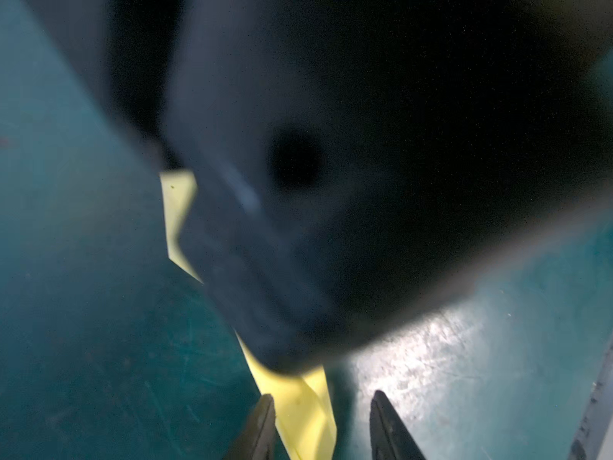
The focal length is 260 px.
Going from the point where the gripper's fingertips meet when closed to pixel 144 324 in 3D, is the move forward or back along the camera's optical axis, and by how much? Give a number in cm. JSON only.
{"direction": "forward", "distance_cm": 2.0}

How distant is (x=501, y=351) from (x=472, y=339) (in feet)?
0.05

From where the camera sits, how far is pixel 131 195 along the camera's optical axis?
0.12m

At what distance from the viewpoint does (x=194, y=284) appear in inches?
4.53

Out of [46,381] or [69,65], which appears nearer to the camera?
[46,381]

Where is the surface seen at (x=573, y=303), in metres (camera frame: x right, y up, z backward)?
(0.127, -0.033, -0.112)

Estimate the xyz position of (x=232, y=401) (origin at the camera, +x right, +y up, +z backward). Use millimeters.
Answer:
(-30, -67, -107)

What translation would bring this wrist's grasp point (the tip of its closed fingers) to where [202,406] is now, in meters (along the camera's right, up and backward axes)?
(-0.048, -0.014, -0.015)

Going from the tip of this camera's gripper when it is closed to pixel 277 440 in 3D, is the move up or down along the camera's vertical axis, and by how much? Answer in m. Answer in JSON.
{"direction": "down", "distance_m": 0.024}

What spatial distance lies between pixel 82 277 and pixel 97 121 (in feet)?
0.22

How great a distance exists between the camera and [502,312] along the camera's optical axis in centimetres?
11.1

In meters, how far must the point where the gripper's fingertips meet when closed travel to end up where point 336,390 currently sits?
0.02

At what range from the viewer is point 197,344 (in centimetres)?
11.1

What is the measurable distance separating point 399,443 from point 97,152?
158mm

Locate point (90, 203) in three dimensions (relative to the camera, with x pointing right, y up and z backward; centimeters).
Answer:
(-9.5, 1.1, -12.1)

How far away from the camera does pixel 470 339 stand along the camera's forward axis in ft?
0.36

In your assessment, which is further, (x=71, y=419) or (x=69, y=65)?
(x=69, y=65)

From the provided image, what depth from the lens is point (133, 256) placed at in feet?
0.39

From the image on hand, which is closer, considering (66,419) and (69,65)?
(66,419)

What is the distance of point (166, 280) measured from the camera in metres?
0.12

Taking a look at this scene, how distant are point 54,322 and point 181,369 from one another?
55 mm

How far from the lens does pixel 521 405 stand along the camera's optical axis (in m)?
0.10

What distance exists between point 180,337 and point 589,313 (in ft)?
0.61

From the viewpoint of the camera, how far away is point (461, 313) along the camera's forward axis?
112 millimetres

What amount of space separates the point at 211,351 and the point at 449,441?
10.8 centimetres
